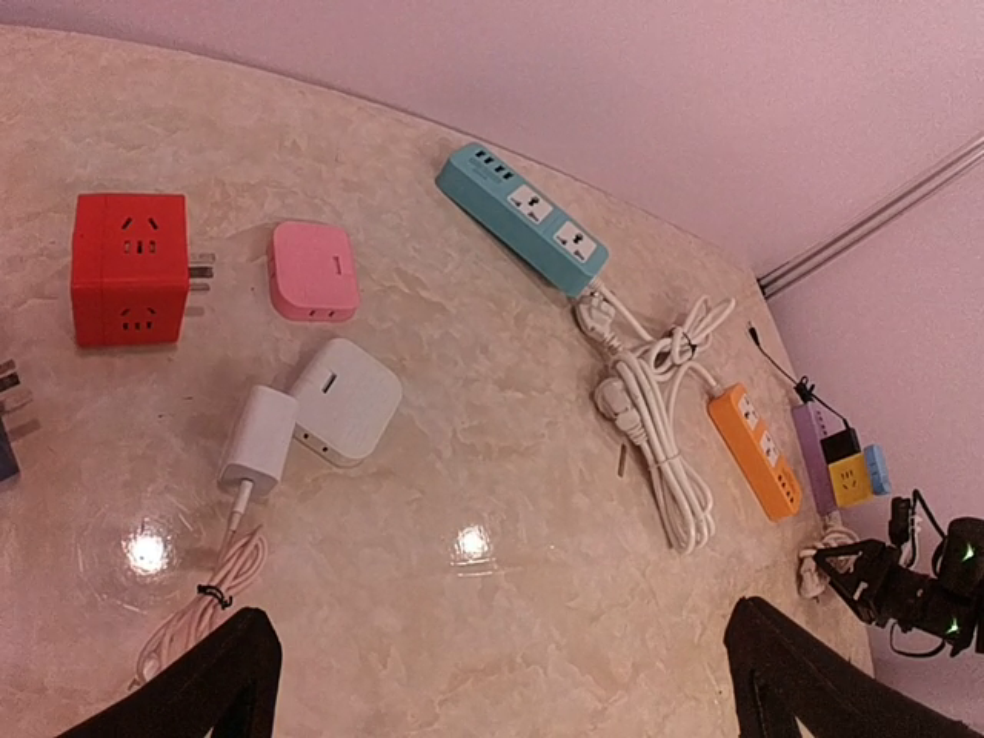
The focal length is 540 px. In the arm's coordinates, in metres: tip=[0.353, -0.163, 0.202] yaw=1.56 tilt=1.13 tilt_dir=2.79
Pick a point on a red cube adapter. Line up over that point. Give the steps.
Red cube adapter: pixel (131, 283)
Going straight down, the gripper lands at: (274, 650)
Offset right in the image ≈ -0.108 m
Offset up in the image ≈ 0.139 m
Image right, in the arm's axes = (cos(yaw), sin(yaw)) = (cos(1.56), sin(1.56)) = (0.011, 1.000)
Image up, in the arm's axes = (-sin(yaw), cos(yaw)) = (-1.000, 0.011)
Move = offset right * image right + offset up * image up = -0.108 * (0.011, 1.000) + 0.139 * (-1.000, 0.011) = (-0.140, -0.106) m
Goal = tip + move = (0.353, -0.163) + (-0.140, -0.106) = (0.213, -0.269) m
Length of the move = sqrt((-0.140)^2 + (-0.106)^2) = 0.176 m
Lined up to begin with (within 0.02 m)? 0.176 >= 0.02, so no
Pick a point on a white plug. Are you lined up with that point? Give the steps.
White plug: pixel (346, 392)
Going straight down, the gripper lands at: (274, 650)
Offset right in the image ≈ 0.019 m
Offset up in the image ≈ 0.143 m
Image right, in the arm's axes = (cos(yaw), sin(yaw)) = (cos(1.56), sin(1.56)) = (0.011, 1.000)
Image up, in the arm's axes = (-sin(yaw), cos(yaw)) = (-1.000, 0.011)
Move = offset right * image right + offset up * image up = 0.019 * (0.011, 1.000) + 0.143 * (-1.000, 0.011) = (-0.143, 0.021) m
Goal = tip + move = (0.353, -0.163) + (-0.143, 0.021) = (0.210, -0.142) m
Length of the move = sqrt((-0.143)^2 + 0.021^2) = 0.145 m
Lined up (within 0.02 m)? 0.145 >= 0.02, so no
